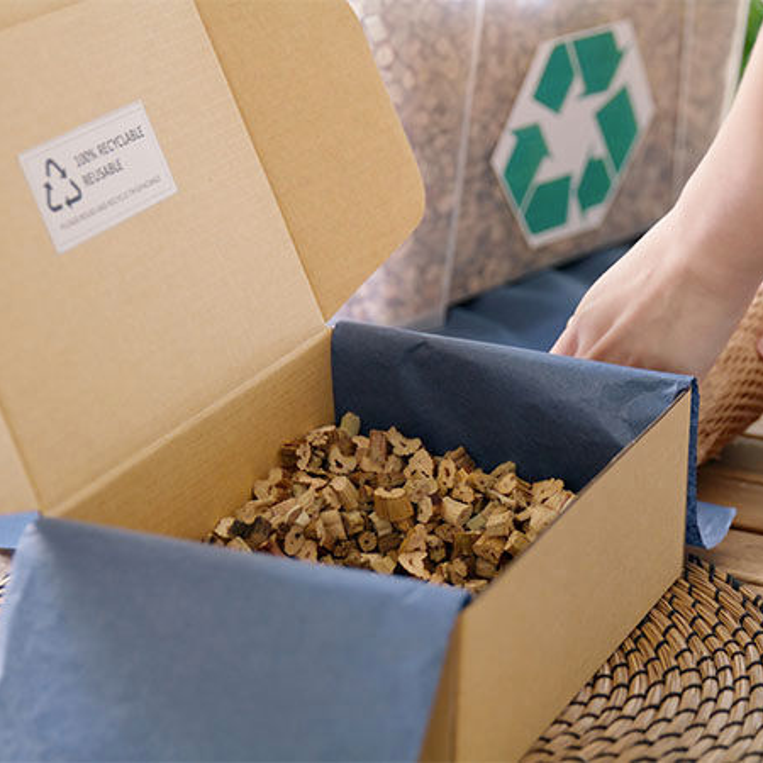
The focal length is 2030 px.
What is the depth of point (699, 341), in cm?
119.9
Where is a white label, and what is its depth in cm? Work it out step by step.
Location: (97, 175)
Edges: (38, 209), (158, 141)
Size in pixels = sqrt((158 - 38)^2 + (209 - 141)^2) = 138 px
True size: about 7.5 cm
Depth = focal length * true size / size in pixels = 2030 * 7.5 / 138 = 110.3 cm
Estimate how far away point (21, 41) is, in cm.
107.6
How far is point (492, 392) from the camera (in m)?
1.20
